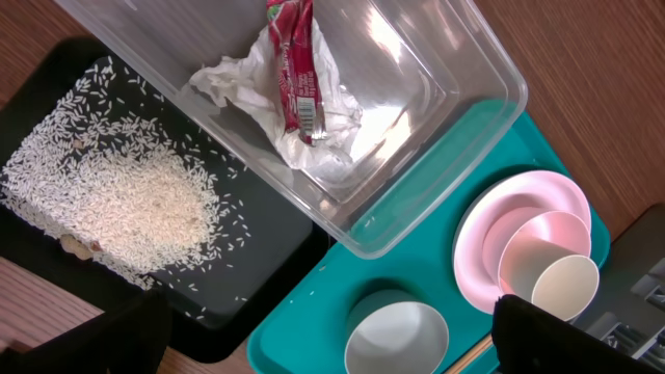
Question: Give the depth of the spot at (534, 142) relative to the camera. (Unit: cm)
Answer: I'd estimate 38.4 cm.

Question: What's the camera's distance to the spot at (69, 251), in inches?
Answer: Depth: 12.2 in.

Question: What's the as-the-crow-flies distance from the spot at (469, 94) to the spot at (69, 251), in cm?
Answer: Looks like 41.5 cm.

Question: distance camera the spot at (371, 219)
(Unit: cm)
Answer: Roughly 36.4 cm.

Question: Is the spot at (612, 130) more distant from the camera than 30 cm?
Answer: yes

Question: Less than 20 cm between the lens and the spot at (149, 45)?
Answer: no

